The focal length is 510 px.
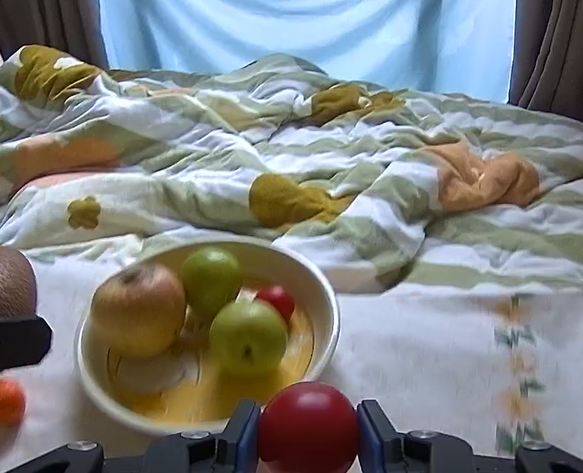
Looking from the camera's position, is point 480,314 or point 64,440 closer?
point 64,440

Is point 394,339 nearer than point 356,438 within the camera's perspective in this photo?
No

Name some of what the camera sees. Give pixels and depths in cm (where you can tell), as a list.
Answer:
- crumpled green-striped flowery quilt (298, 169)
- tiny red fruit (275, 301)
- white floral cloth (471, 363): 36.1 cm
- big yellowish-red apple (139, 311): 34.1 cm

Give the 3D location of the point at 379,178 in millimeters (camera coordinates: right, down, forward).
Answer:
(143, -96, 836)

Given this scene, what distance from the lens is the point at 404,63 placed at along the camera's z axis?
57.79 inches

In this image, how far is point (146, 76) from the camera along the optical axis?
1.390 m

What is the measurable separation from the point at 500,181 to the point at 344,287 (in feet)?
1.329

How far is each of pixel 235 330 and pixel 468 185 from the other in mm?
646

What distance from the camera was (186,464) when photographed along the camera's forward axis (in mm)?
84

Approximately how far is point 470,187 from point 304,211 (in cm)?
29.8

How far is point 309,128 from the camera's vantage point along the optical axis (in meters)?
1.137

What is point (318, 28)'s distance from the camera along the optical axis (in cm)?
146.8

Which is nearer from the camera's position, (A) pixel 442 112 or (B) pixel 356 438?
(B) pixel 356 438

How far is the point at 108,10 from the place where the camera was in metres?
1.525

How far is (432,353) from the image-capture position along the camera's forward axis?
0.372 meters

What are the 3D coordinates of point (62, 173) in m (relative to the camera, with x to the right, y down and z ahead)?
(-0.464, -0.137, 0.979)

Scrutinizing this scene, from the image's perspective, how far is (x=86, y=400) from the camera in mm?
350

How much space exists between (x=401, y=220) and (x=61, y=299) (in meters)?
0.502
